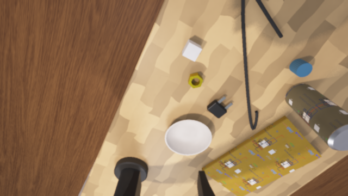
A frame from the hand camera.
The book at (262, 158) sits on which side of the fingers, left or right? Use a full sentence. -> With the gripper as reference, the book at (262, 158) sits to the right.
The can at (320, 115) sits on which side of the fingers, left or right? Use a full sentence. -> With the gripper as reference, the can at (320, 115) sits to the right.
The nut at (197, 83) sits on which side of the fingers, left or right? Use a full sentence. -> With the gripper as reference, the nut at (197, 83) sits to the right.
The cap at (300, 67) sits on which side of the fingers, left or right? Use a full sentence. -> With the gripper as reference, the cap at (300, 67) sits to the right.
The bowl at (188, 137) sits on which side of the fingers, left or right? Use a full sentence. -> With the gripper as reference, the bowl at (188, 137) sits to the right.
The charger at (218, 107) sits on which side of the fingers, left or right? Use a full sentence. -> With the gripper as reference, the charger at (218, 107) sits to the right.
